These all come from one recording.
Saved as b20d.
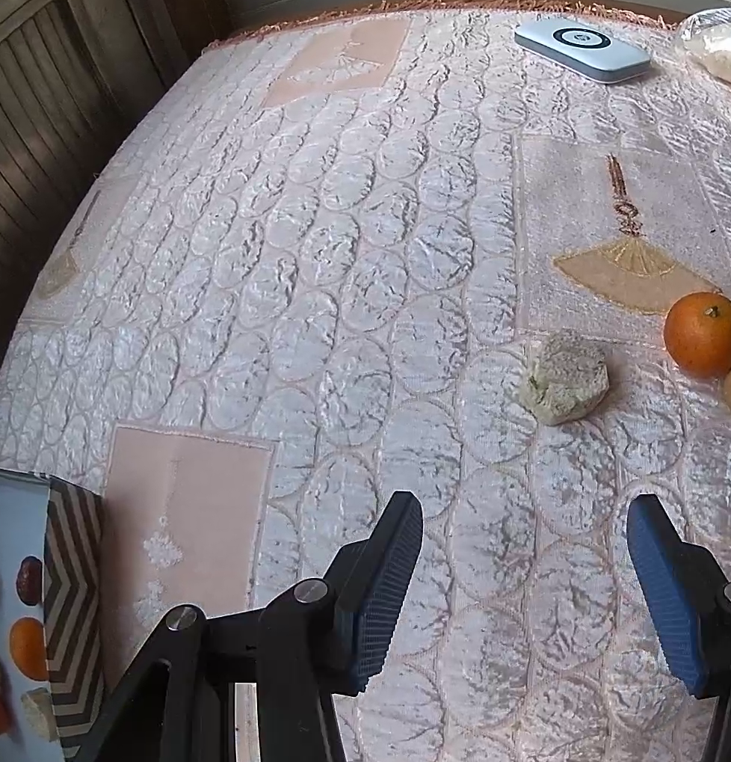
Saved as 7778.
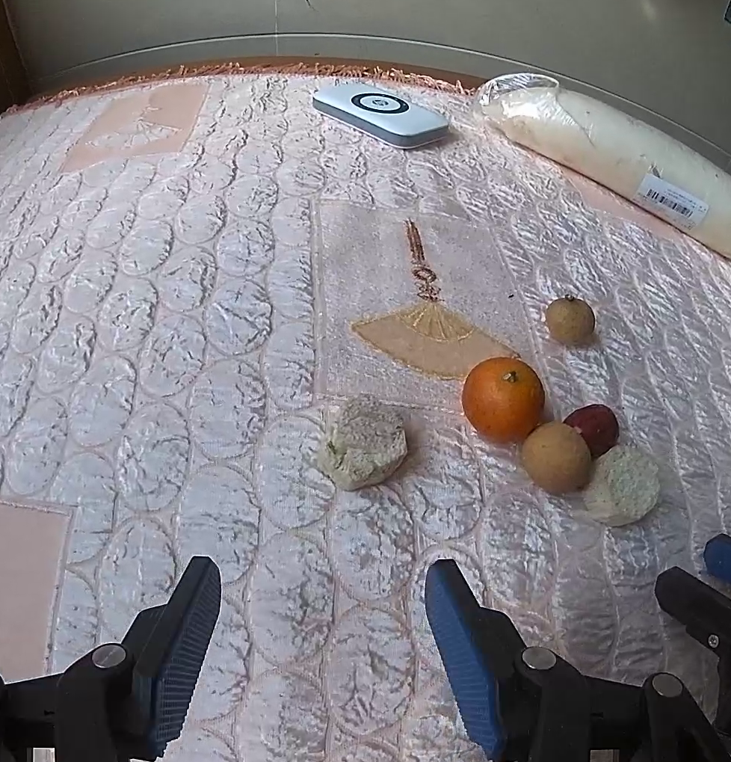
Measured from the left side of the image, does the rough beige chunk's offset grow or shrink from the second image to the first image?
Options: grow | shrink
grow
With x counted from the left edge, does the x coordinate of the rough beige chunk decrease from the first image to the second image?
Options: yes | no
yes
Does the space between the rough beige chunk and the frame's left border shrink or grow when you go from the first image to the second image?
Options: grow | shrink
shrink
